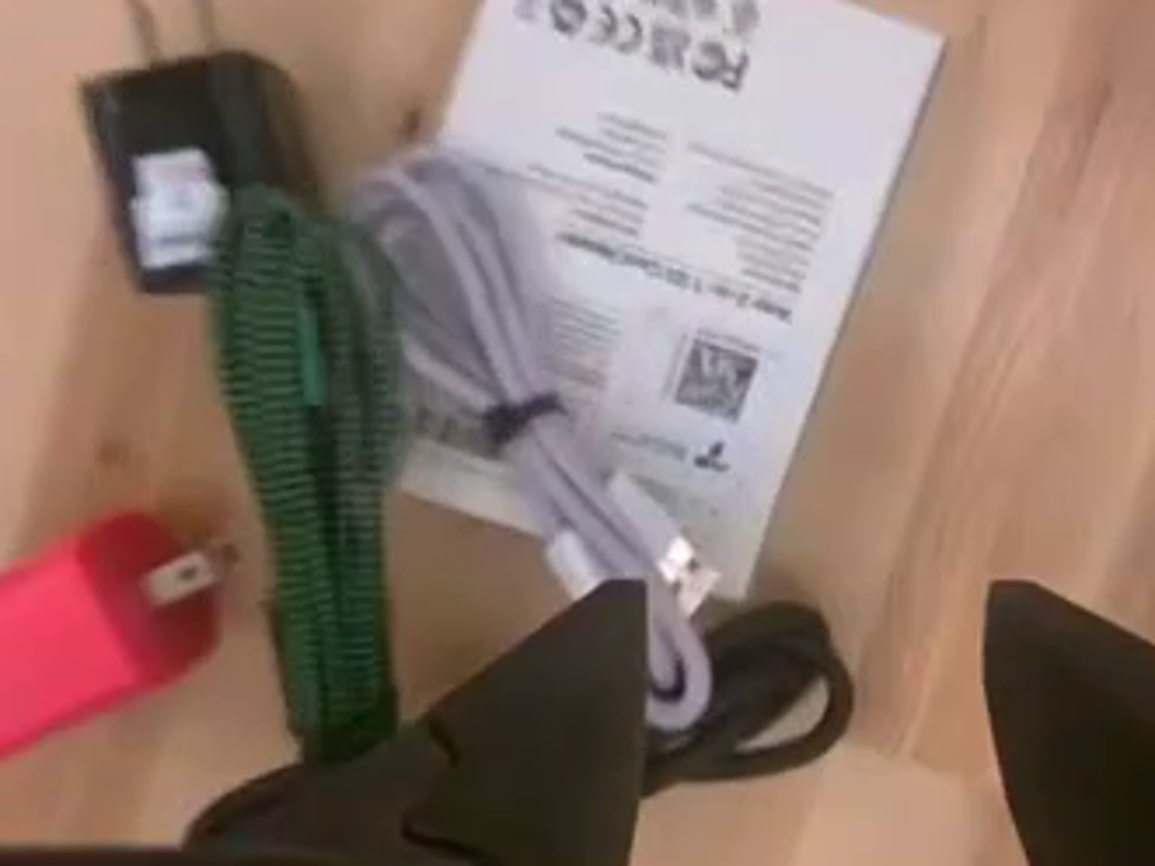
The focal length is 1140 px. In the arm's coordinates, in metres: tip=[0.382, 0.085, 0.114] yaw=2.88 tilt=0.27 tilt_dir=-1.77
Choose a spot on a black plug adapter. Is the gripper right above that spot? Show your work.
Black plug adapter: pixel (193, 116)
Where the gripper would land: (779, 468)
Offset right in the picture ≈ -0.104 m
Offset up in the picture ≈ 0.064 m
Picture right, in the arm's axes = (cos(yaw), sin(yaw)) = (cos(2.88), sin(2.88)) = (-0.966, 0.259)
Picture up, in the arm's axes = (-sin(yaw), cos(yaw)) = (-0.259, -0.966)
Move = offset right × picture right + offset up × picture up = -0.104 × (-0.966, 0.259) + 0.064 × (-0.259, -0.966) = (0.084, -0.089) m
Target = tip + move = (0.382, 0.085) + (0.084, -0.089) = (0.466, -0.004) m
Distance to move = √(0.084² + (-0.089)²) = 0.122 m
Lined up (within 0.02 m)? 0.122 ≥ 0.02, so no
